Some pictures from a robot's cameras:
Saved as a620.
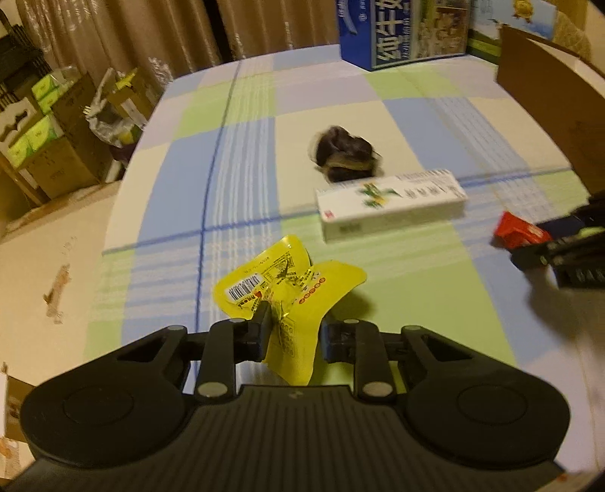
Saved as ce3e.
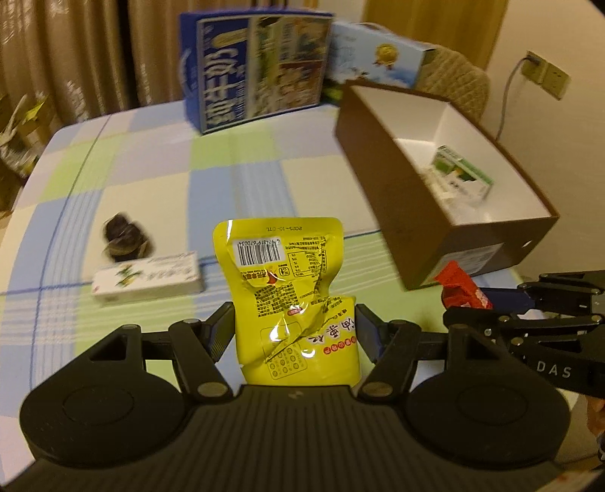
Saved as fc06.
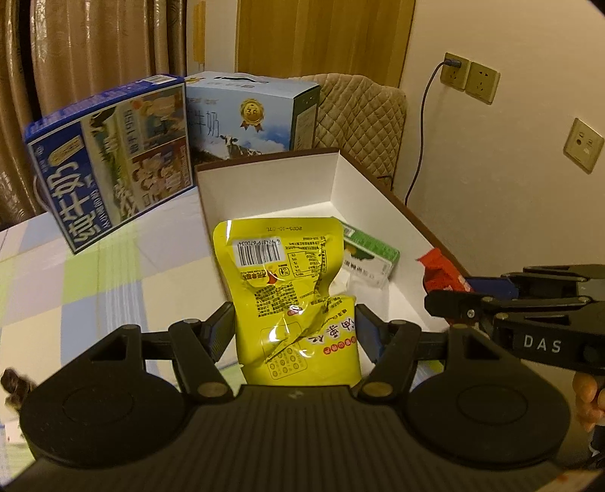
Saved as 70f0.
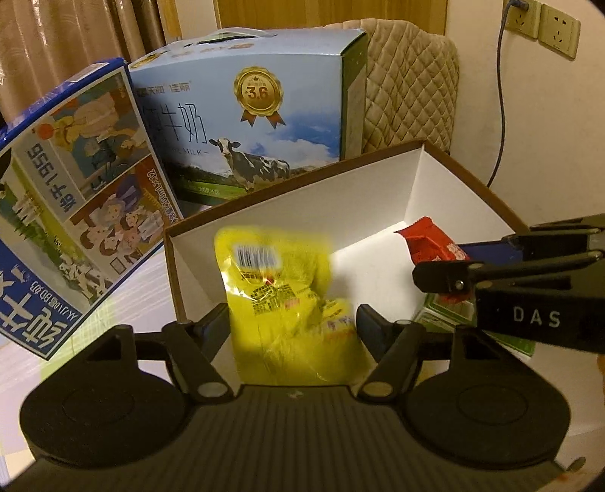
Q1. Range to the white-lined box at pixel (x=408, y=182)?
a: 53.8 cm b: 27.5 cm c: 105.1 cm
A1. b: 27.5 cm

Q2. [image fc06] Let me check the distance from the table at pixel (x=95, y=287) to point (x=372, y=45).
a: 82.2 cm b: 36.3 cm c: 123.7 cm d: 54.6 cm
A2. a: 82.2 cm

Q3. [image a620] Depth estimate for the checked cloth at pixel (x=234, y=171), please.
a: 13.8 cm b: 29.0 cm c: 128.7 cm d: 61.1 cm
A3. b: 29.0 cm

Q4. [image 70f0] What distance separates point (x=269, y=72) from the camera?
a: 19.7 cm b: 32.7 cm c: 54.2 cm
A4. a: 19.7 cm

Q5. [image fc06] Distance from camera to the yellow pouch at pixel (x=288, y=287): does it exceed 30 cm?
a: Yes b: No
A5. b: No

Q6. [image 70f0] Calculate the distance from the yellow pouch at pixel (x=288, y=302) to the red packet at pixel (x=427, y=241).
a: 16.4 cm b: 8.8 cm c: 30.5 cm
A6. b: 8.8 cm

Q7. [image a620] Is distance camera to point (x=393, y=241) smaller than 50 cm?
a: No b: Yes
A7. b: Yes

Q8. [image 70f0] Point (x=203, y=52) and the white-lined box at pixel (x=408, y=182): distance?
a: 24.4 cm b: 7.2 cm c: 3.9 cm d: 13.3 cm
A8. a: 24.4 cm

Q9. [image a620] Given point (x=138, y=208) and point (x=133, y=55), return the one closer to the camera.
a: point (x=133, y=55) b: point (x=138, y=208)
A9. b: point (x=138, y=208)

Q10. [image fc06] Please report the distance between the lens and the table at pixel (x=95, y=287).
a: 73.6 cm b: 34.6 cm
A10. b: 34.6 cm

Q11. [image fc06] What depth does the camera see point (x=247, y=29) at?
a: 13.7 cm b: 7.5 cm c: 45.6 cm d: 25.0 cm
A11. c: 45.6 cm

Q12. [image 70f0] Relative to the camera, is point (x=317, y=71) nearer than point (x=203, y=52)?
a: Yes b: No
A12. a: Yes

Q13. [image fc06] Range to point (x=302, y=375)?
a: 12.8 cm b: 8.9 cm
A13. a: 12.8 cm

